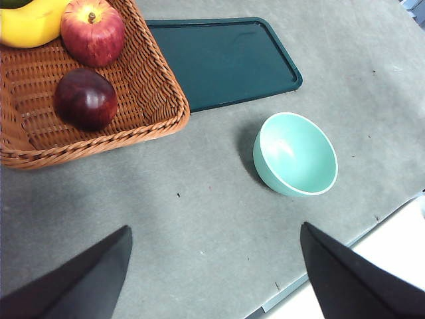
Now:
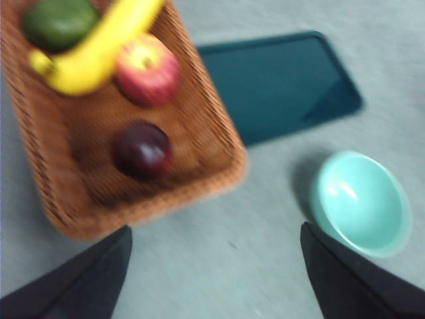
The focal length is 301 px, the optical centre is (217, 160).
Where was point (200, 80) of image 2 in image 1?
[145, 40]
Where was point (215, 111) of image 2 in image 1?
[158, 66]
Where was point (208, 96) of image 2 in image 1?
[152, 54]
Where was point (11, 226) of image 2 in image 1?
out of view
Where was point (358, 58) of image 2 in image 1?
[298, 43]
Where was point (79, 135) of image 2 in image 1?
[22, 87]
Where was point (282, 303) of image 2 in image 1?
[225, 246]
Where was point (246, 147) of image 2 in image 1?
[192, 110]
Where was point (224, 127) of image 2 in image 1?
[168, 80]
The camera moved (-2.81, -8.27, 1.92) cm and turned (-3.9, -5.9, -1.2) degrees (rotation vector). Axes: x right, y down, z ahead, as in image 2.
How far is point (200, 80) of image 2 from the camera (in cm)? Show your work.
Match in image 1: (145, 40)
Lens distortion: small
Corrected for the turn = (145, 40) rotated by (3.9, 5.9, 1.2) degrees = (178, 17)
Shift in y = 17 − 80 = -63 px
Pixels from centre = 17 − 160 = -143 px
Depth = (focal length × move down − pixels from centre × move ahead) ÷ shift = (301 × (-8.27) − (-143) × 1.92) ÷ (-63) = (-2489.27 − (-274.56)) ÷ (-63) = -2214.71 ÷ (-63) = 35.2 cm
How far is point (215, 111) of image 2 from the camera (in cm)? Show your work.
Match in image 1: (158, 66)
Lens distortion: small
Corrected for the turn = (158, 66) rotated by (3.9, 5.9, 1.2) degrees = (191, 44)
Shift in y = 44 − 111 = -67 px
Pixels from centre = 44 − 160 = -116 px
Depth = (focal length × move down − pixels from centre × move ahead) ÷ shift = (301 × (-8.27) − (-116) × 1.92) ÷ (-67) = (-2489.27 − (-222.72)) ÷ (-67) = -2266.55 ÷ (-67) = 33.8 cm
